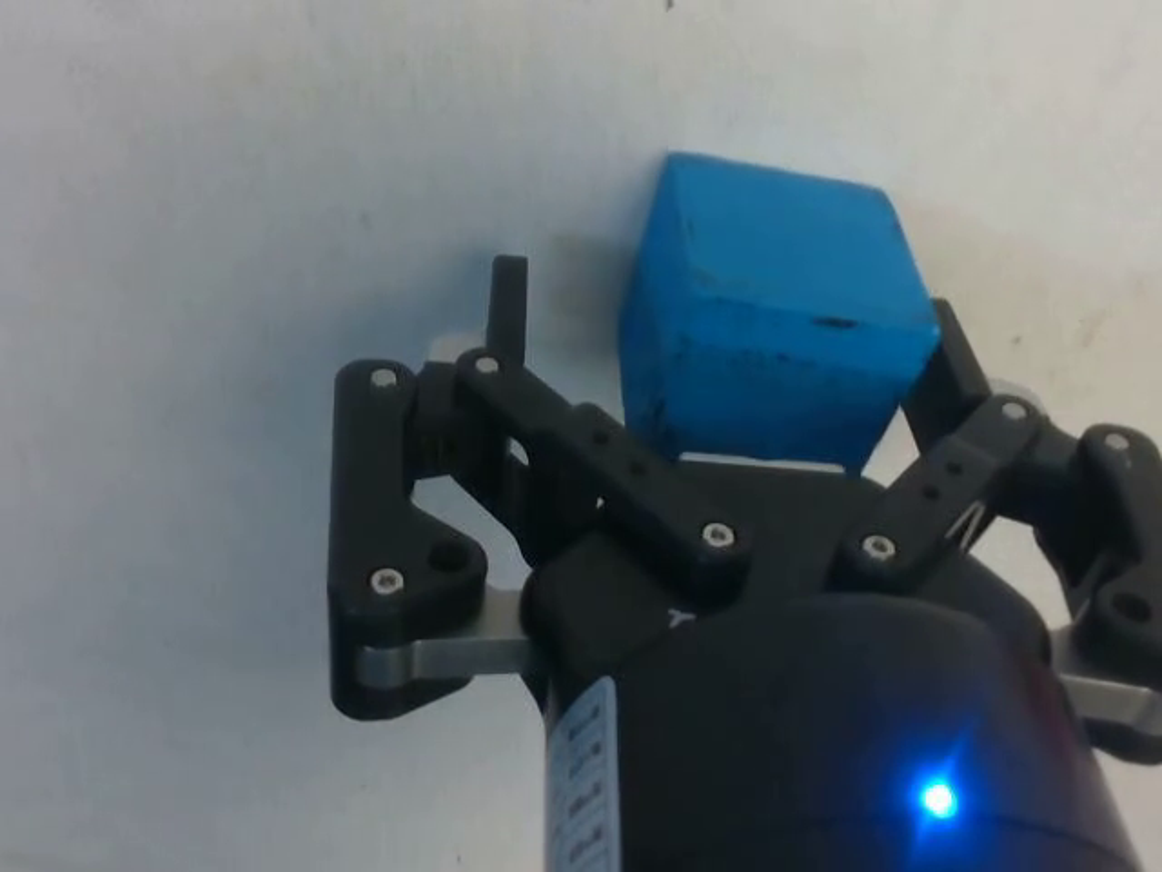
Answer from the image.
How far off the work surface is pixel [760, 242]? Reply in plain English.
It's 3.1cm up.
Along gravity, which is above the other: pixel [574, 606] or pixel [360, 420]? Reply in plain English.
It's pixel [574, 606].
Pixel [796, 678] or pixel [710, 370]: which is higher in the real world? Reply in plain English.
Pixel [796, 678] is higher.
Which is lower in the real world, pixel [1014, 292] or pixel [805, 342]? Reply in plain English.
It's pixel [1014, 292].
